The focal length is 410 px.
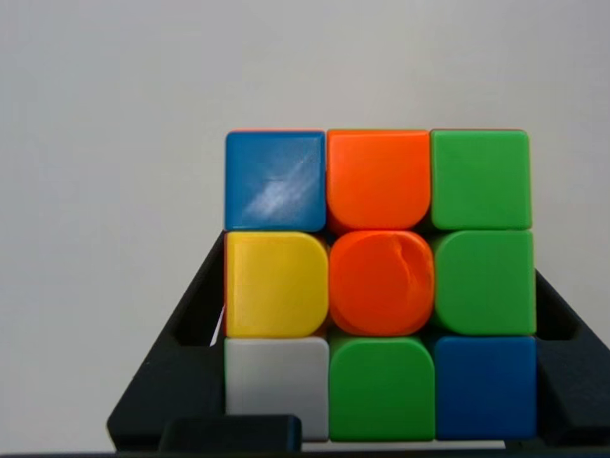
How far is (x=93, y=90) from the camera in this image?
21.8 cm

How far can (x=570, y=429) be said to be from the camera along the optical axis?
2.50 inches

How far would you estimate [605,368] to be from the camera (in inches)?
2.87

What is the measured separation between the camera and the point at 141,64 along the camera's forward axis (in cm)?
21.8

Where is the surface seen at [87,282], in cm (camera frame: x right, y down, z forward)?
(-10.4, 2.6, 20.2)

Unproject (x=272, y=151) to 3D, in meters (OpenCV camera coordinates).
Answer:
(-0.006, -0.015, 0.081)

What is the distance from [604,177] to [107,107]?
0.817 feet

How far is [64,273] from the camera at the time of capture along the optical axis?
0.204 metres

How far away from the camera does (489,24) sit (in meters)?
0.204

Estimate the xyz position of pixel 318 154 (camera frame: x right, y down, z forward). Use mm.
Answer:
(3, -15, 80)

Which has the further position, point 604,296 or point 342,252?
point 604,296

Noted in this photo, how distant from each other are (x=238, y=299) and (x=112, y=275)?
0.482 ft

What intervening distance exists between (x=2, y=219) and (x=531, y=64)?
27.5 centimetres

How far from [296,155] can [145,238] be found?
14.5cm

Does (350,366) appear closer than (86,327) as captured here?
Yes

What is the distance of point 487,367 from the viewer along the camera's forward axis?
75 millimetres

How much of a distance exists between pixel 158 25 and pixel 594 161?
0.759 feet

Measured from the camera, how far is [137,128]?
213 millimetres

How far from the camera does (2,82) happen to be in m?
0.224

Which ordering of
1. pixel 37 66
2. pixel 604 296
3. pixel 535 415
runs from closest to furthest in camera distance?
pixel 535 415, pixel 604 296, pixel 37 66

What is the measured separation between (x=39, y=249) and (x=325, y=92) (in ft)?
0.527

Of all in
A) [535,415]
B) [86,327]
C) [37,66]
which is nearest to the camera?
[535,415]

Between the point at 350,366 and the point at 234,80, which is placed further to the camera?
the point at 234,80
